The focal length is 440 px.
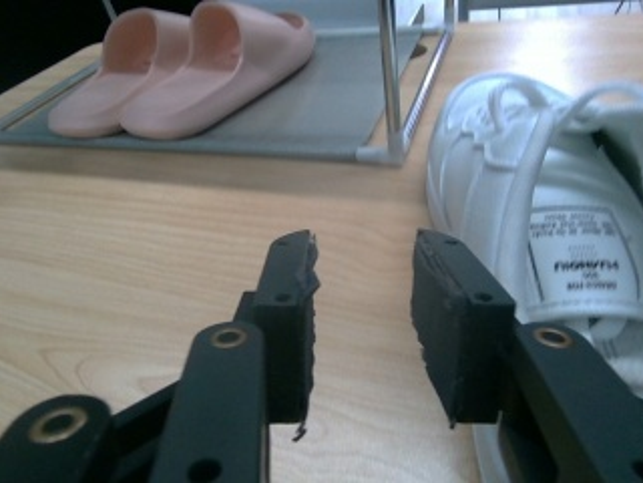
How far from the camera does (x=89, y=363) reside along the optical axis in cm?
23.9

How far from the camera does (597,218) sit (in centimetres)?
16.6

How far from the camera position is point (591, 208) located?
170 mm

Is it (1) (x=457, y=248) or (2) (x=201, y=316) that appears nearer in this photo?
(1) (x=457, y=248)

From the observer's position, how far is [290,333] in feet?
0.24

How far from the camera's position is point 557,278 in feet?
0.51

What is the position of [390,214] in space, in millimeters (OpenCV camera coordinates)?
(45, -18, 283)

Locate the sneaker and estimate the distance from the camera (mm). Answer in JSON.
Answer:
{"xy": [585, 202], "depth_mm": 172}

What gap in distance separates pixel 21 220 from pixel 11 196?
0.05 metres

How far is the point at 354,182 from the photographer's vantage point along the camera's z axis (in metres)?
0.32

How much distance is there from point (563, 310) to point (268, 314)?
4.73 inches

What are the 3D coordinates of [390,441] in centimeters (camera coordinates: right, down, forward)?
(2.9, 8.3, 18.1)

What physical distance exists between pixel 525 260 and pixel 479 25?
0.43m

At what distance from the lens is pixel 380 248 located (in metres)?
0.26

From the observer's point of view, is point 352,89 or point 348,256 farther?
point 352,89

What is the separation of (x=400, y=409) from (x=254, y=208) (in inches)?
6.98

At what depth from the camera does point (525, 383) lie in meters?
0.07

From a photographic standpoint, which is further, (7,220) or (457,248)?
(7,220)
